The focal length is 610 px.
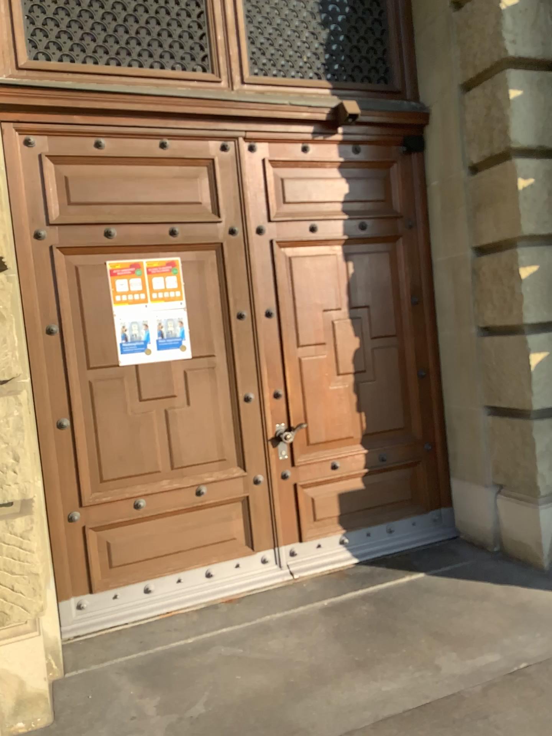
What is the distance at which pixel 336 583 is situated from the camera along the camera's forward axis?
3.69m

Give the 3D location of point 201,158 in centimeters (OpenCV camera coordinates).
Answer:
(-44, -121, 364)

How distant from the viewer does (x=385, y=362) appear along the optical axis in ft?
13.6

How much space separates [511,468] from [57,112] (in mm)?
3378

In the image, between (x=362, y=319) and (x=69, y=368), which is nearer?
(x=69, y=368)

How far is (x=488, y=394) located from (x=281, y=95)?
7.46ft

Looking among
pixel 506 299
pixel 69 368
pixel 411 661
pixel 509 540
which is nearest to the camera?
pixel 411 661

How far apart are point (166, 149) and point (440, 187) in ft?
5.95

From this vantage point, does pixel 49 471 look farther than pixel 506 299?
No

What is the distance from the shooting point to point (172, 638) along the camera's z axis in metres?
3.20

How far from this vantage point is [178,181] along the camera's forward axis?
3605 mm

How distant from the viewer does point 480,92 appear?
3.66 meters

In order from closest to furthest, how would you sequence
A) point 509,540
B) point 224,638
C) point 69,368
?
point 224,638
point 69,368
point 509,540

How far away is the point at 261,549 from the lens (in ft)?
12.6

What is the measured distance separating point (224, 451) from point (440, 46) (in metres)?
2.92

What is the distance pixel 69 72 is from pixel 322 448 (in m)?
2.68

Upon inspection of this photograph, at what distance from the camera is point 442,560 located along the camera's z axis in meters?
3.93

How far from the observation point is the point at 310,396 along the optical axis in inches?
155

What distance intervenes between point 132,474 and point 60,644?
36.8 inches

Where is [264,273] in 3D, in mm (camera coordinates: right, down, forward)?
(-64, -544, 3805)

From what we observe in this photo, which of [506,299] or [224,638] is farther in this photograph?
[506,299]

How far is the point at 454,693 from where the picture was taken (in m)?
2.53

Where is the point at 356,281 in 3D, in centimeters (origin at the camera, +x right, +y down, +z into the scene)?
(54, -52, 405)
